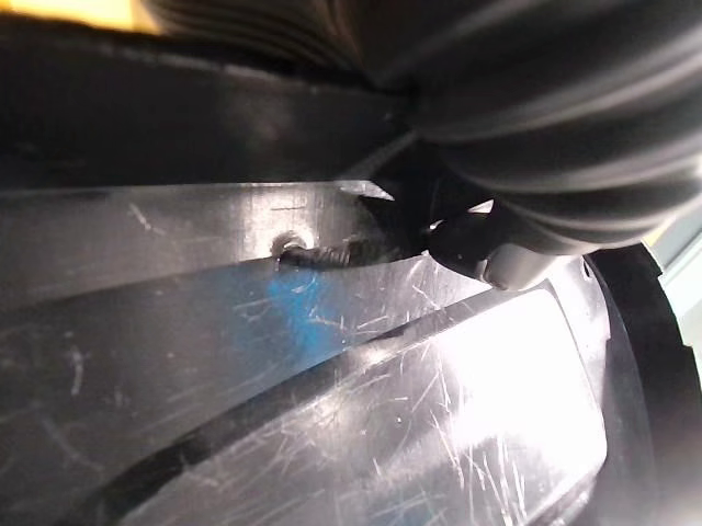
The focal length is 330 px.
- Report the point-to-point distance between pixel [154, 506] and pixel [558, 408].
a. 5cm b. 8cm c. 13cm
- c
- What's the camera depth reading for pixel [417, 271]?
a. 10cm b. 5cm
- a
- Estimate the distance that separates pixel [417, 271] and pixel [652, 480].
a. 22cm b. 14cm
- b
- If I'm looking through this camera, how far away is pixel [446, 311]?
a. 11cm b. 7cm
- a
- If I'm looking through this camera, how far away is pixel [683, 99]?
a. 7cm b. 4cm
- b
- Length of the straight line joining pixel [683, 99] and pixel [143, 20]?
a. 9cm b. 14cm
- a
